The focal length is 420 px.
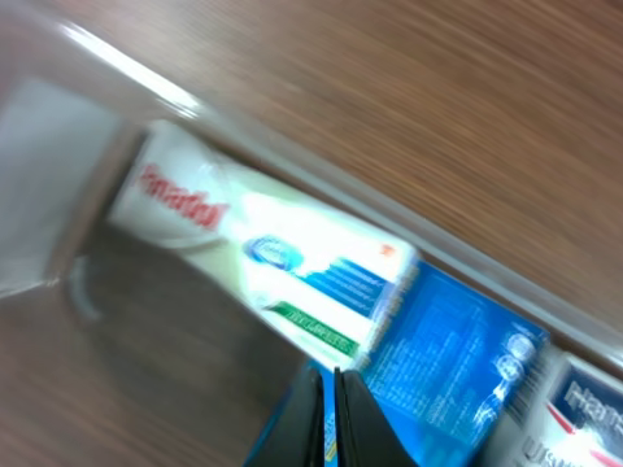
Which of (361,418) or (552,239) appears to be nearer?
(361,418)

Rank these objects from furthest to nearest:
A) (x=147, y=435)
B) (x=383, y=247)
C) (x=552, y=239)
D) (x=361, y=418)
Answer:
(x=147, y=435), (x=552, y=239), (x=383, y=247), (x=361, y=418)

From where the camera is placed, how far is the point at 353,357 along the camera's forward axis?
15.8 cm

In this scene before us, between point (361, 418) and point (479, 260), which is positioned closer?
point (361, 418)

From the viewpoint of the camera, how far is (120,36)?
0.688 feet

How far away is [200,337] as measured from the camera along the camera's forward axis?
213mm

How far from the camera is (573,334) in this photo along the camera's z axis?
0.193 meters

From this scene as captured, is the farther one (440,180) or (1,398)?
(1,398)

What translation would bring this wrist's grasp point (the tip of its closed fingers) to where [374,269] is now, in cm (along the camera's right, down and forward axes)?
(1.8, -2.1, 6.3)

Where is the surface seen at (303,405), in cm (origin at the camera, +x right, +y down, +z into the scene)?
(-0.1, 3.0, 7.2)

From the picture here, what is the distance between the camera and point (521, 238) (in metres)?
0.194

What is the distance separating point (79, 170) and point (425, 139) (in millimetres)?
170

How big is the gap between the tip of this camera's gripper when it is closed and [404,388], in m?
0.081

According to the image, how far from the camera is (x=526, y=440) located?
154mm

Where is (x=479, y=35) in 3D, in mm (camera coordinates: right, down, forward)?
(79, -93, 192)

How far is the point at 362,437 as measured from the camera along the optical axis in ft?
0.201

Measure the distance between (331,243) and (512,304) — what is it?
0.099m

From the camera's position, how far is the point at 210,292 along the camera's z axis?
0.211 meters

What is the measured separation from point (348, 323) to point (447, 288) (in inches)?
1.68

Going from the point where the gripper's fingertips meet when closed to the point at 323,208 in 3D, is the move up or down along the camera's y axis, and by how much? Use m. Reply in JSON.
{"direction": "up", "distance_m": 0.045}

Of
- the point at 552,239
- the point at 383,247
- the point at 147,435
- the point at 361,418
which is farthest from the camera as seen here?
the point at 147,435

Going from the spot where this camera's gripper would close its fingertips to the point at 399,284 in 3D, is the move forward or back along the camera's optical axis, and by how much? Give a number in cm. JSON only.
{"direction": "forward", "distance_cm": 6.4}

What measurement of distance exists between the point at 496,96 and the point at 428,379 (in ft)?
0.434

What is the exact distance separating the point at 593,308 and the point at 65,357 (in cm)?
26.3

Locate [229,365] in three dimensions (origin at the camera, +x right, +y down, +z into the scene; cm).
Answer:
(-4.0, 6.5, 21.2)

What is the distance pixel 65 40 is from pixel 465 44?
194 millimetres

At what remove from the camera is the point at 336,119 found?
0.658 feet
